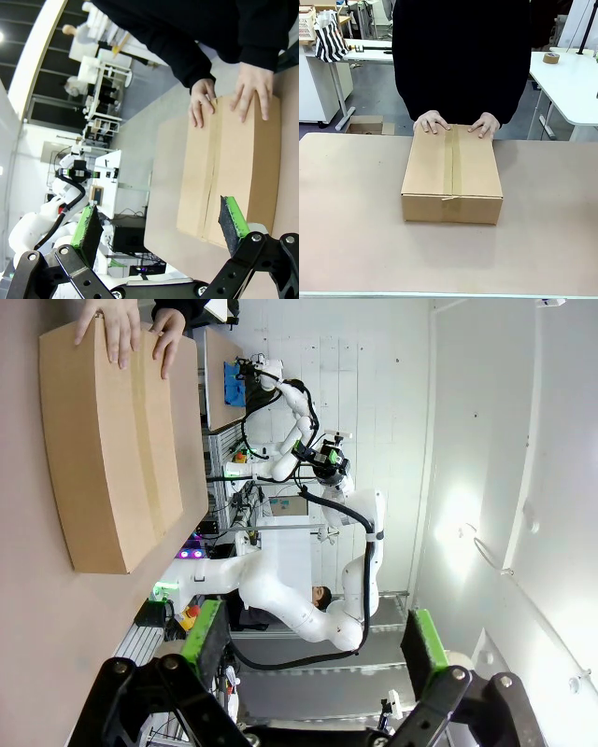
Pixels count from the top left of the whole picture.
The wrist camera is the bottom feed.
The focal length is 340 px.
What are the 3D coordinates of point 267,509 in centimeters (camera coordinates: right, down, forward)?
(-28.1, -15.9, 293.6)

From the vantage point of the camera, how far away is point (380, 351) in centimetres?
307.8

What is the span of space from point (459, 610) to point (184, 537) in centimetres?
276.6

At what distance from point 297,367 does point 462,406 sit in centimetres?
165.6

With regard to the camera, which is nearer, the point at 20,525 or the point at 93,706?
the point at 93,706

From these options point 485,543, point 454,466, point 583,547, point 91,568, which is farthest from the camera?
point 454,466

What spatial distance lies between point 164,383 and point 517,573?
7.983ft

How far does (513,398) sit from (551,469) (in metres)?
0.641

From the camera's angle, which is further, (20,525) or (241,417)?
(241,417)

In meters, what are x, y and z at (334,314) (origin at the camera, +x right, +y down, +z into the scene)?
(0.359, -2.144, 2.932)

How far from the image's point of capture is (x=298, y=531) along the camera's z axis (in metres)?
2.124

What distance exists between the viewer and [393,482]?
3.599m

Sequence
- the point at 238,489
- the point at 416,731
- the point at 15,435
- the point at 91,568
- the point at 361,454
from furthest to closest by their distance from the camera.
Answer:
the point at 361,454
the point at 238,489
the point at 91,568
the point at 15,435
the point at 416,731

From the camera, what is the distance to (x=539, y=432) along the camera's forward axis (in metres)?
1.761

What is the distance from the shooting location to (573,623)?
1.439m

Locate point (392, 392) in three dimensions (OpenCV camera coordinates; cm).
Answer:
(96.0, -139.8, 323.7)

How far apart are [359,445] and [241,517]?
1.730 m

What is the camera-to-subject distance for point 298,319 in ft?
9.680

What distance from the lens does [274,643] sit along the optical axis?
345.4cm

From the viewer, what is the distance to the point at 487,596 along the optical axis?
241.7 cm

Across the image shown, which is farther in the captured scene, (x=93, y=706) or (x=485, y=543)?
(x=485, y=543)

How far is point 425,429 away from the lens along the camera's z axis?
336.8cm

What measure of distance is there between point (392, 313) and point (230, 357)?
6.291 feet
